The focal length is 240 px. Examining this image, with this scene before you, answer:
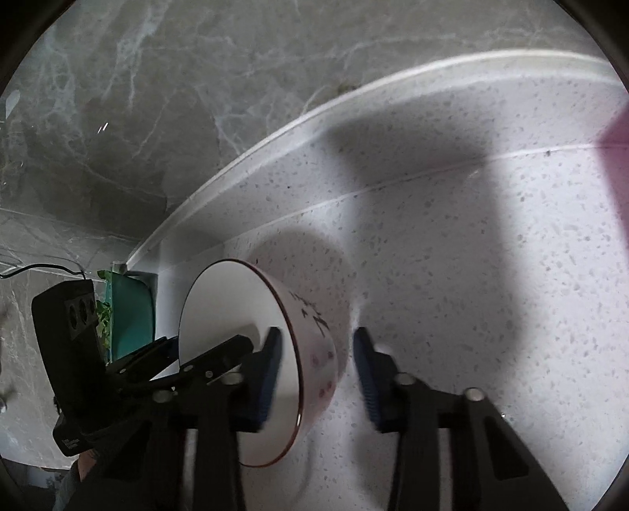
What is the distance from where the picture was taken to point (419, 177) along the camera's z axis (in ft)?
0.39

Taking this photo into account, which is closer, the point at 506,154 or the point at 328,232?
the point at 506,154

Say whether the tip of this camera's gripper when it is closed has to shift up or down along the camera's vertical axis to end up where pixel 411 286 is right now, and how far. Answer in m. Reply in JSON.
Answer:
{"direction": "up", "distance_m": 0.029}

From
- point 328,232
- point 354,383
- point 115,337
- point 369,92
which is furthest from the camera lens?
point 115,337

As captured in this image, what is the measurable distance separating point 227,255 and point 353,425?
17.7 centimetres

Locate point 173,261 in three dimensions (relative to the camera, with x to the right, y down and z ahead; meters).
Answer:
(-0.187, -0.013, 0.279)

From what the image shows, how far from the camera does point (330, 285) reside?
0.14 metres

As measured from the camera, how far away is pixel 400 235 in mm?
122

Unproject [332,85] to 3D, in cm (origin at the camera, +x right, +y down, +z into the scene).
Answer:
(0.9, -9.1, 9.2)

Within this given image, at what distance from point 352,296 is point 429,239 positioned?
0.05 meters

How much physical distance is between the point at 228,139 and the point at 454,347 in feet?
0.56

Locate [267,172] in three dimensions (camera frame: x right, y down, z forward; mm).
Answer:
(-28, -57, 130)

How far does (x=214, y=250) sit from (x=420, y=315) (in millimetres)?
200

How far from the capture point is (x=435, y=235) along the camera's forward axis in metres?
0.11

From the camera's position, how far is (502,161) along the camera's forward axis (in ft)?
0.29

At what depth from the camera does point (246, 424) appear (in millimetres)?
62

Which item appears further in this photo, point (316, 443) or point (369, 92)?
point (316, 443)

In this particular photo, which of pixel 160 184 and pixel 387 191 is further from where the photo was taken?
pixel 160 184

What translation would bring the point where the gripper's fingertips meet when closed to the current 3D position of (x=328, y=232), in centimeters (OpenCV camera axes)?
(0.8, -6.1, 2.0)

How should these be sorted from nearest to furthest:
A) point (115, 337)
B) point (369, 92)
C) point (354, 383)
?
1. point (369, 92)
2. point (354, 383)
3. point (115, 337)

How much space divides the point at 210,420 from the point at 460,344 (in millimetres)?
107

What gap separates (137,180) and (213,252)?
0.356 ft

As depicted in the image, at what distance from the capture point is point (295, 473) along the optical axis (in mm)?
134

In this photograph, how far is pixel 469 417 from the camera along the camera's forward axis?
2.19 inches

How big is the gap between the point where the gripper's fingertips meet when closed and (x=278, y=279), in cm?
5.7

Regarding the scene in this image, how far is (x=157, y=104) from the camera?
87 mm

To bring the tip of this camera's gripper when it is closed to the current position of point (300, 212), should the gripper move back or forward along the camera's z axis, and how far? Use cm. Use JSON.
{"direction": "forward", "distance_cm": 3.7}
